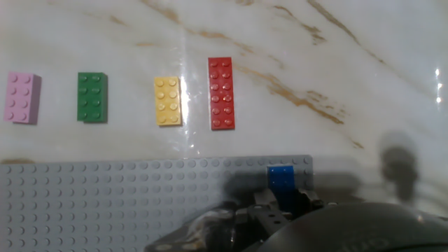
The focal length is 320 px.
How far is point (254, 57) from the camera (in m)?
0.221
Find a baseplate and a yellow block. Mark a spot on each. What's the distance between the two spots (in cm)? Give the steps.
Baseplate: pixel (99, 206), depth ~ 20.9 cm
Yellow block: pixel (166, 85), depth ~ 21.1 cm
Difference across the image ~ 9.2 cm
Depth difference = 21.1 - 20.9 = 0.2 cm
Straight-line distance = sqrt(difference across the image**2 + depth difference**2) = sqrt(9.2**2 + 0.2**2) = 9.2 cm
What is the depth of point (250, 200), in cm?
20.4
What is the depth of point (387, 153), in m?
0.223
